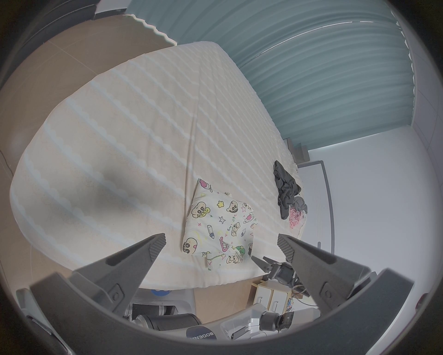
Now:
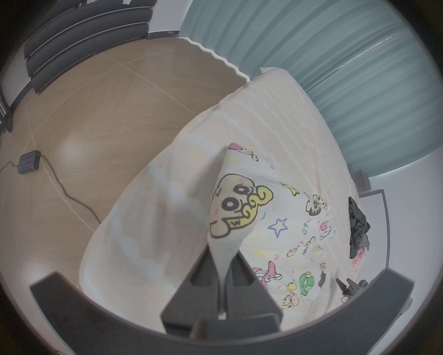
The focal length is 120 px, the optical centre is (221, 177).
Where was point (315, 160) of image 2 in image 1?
[199, 111]
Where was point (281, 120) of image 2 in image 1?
[155, 78]
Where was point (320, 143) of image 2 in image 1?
[225, 103]
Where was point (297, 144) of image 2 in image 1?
[169, 96]
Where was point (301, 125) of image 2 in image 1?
[190, 83]
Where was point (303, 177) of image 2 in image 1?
[165, 121]
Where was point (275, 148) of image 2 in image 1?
[129, 98]
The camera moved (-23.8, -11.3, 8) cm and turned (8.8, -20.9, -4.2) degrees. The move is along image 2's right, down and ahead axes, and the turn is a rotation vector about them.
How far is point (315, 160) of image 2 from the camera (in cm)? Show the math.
Match in image 1: (199, 111)
Lens distortion: too large to triangulate
Depth ≈ 35.0 cm
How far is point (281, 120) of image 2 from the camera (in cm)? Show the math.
Match in image 1: (155, 78)
Lens distortion: too large to triangulate
Depth ≈ 30.0 cm
